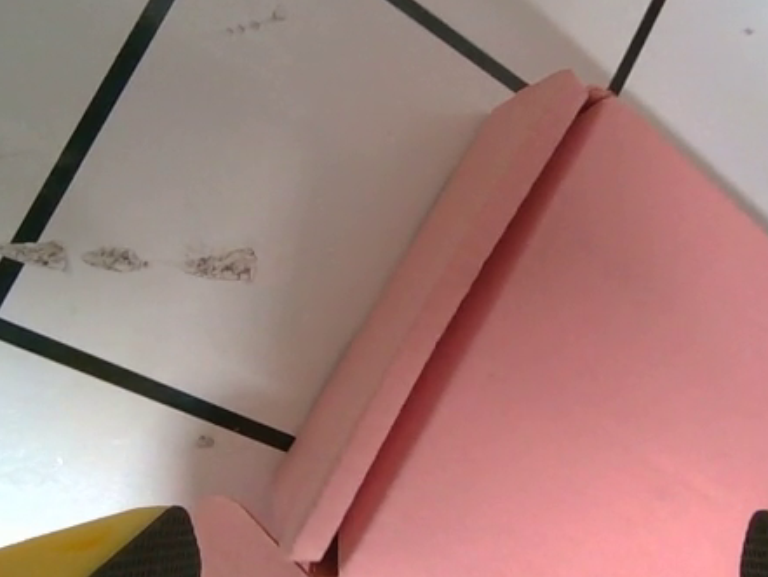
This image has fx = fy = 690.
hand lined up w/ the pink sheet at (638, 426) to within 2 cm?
No
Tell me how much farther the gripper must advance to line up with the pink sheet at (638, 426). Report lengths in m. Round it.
Approximately 0.04 m
